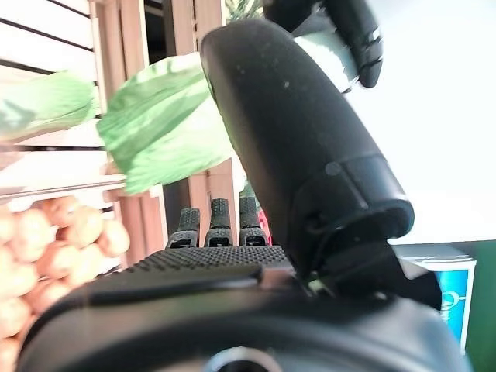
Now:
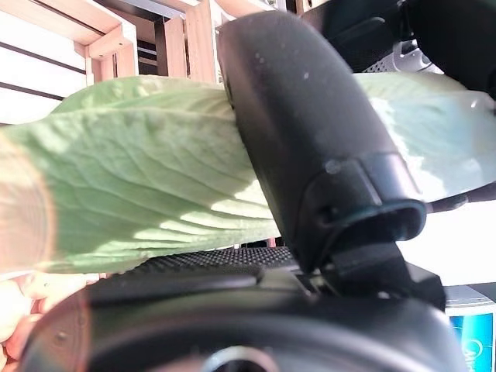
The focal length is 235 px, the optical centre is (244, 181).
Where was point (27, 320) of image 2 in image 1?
[53, 245]
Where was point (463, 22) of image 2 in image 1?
out of view
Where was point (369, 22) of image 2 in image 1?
out of view
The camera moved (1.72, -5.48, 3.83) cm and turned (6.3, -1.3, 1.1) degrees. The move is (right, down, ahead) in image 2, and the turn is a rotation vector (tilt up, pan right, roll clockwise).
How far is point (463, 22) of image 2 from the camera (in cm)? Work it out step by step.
Same point in image 1: out of view, so can't triangulate
Estimated depth ≈ 11.4 cm
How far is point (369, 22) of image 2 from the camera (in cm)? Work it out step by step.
Same point in image 1: out of view, so can't triangulate
Estimated depth ≈ 13.8 cm
